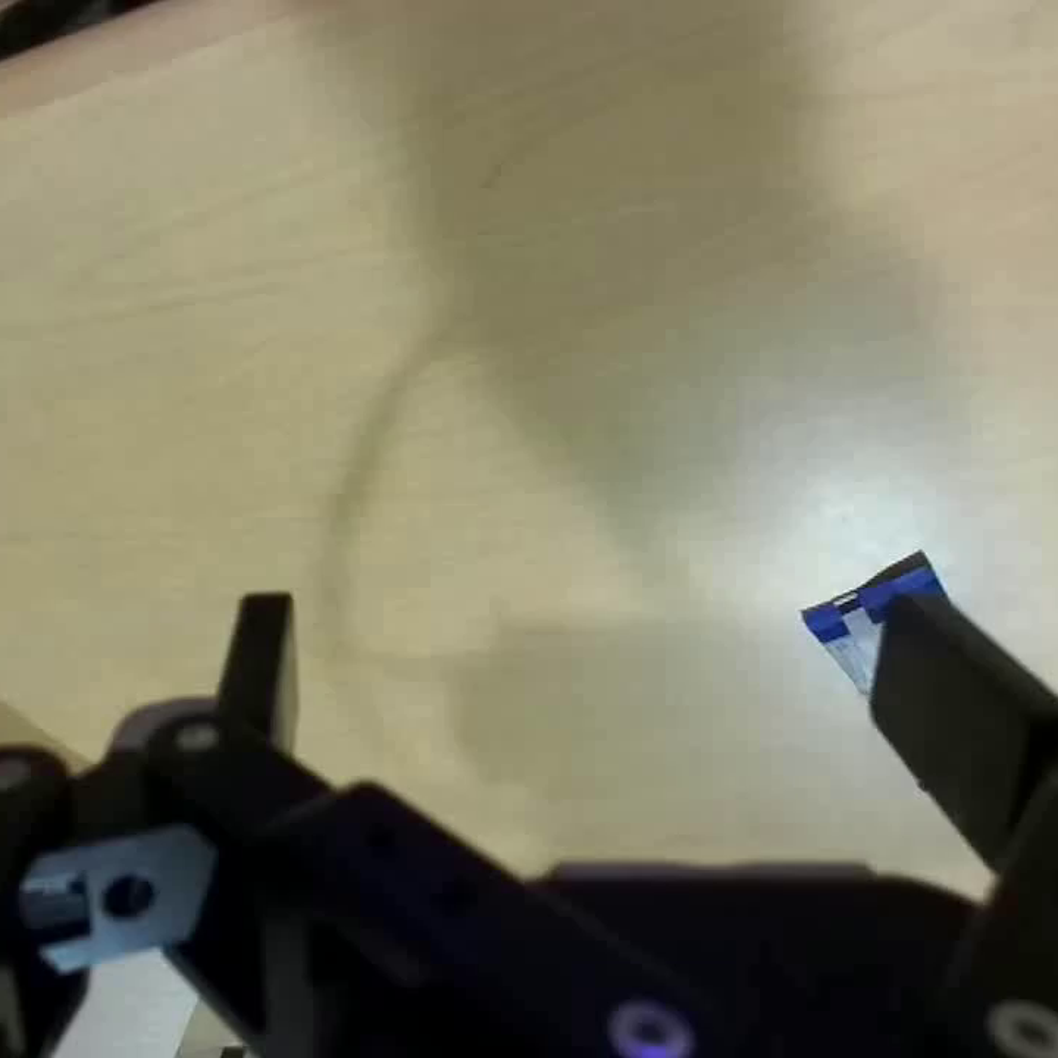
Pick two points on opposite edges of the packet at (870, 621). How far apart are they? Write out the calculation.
Actual size: about 7.1 cm
Edges: (832, 655), (932, 568)
Apparent size = sqrt((932 - 832)^2 + (655 - 568)^2) = 133 px
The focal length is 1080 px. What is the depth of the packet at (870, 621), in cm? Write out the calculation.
Depth = focal length * actual size / apparent size = 1080 * 7.1 / 133 = 57.7 cm
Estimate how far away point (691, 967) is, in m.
0.086
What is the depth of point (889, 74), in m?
0.474
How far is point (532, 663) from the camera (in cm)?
66.2
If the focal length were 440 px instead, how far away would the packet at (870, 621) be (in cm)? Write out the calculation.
Depth = focal length * actual size / apparent size = 440 * 7.1 / 133 = 23.5 cm
